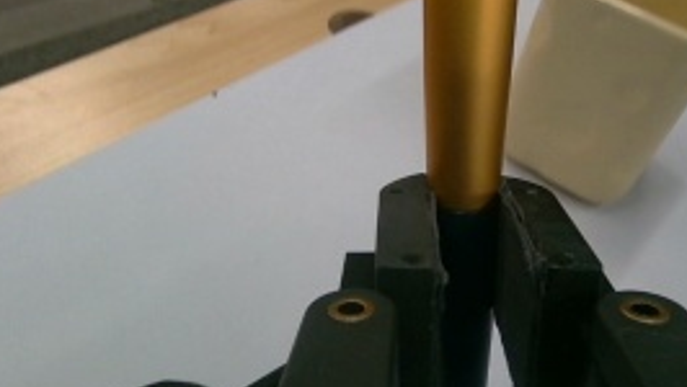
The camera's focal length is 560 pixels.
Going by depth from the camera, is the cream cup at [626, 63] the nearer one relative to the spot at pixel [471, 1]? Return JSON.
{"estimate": false}

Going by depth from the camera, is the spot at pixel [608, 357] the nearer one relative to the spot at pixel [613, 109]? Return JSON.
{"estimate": true}

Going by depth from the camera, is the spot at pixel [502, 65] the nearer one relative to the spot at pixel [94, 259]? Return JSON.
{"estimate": true}

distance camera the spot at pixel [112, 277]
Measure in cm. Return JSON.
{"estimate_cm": 25.4}

